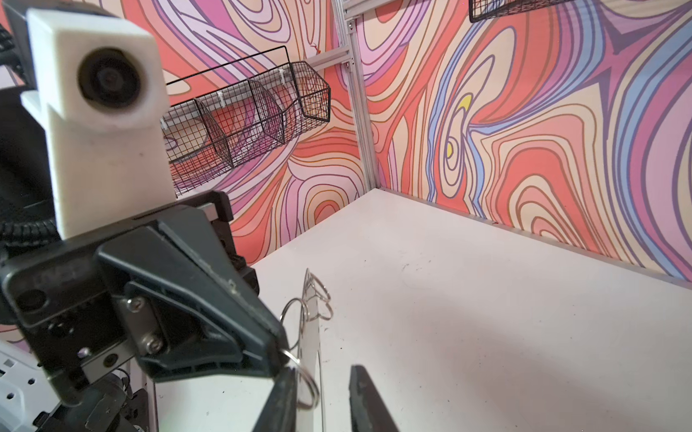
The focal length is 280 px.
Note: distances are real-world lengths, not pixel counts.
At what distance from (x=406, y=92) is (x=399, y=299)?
18.71 inches

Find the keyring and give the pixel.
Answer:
[315,395]

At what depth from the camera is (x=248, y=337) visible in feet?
0.280

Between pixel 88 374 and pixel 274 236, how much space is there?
0.681 metres

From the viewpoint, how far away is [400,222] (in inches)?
28.44

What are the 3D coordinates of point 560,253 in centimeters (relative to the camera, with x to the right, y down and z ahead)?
(37.7, 6.4, 53.5)

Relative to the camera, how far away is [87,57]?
84 millimetres

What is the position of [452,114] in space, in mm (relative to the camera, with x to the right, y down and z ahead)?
(231, -209, 648)

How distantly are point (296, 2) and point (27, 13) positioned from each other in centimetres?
71.6

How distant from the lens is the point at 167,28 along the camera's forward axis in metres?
0.519

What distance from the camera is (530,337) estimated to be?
417 mm

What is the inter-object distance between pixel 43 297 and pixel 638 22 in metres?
0.632

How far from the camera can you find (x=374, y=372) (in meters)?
0.413

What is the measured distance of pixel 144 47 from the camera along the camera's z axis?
0.096 meters

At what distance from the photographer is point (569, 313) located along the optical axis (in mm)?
437

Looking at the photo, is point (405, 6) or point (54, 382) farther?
point (405, 6)

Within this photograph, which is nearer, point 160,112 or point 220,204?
point 160,112

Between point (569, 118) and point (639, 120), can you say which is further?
point (569, 118)
